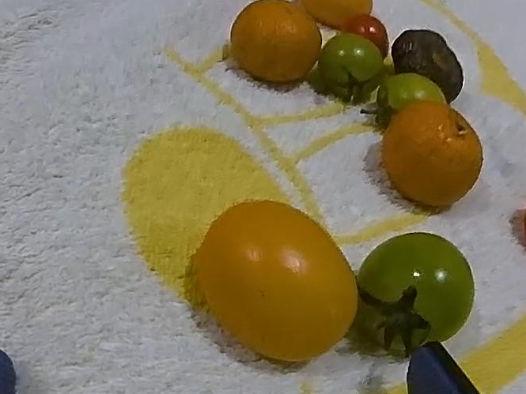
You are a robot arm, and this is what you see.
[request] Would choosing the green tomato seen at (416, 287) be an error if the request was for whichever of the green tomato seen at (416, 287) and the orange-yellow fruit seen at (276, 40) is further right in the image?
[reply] No
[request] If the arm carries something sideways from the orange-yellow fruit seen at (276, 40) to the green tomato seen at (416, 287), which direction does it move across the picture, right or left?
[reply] Right
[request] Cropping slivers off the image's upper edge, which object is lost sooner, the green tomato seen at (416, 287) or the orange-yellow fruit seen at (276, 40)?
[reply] The orange-yellow fruit
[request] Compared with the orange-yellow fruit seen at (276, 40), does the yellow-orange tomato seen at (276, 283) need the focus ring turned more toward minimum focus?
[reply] Yes
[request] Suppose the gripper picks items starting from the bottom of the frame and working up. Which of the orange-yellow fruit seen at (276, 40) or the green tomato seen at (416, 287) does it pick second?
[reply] The orange-yellow fruit
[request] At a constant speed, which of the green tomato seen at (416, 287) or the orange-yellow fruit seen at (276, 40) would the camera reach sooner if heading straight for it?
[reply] The green tomato
